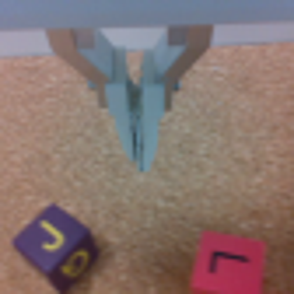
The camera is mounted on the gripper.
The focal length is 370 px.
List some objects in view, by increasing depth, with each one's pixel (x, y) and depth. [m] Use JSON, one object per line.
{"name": "red letter block", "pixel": [225, 264], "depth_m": 0.201}
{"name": "purple letter block", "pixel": [61, 250], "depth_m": 0.216}

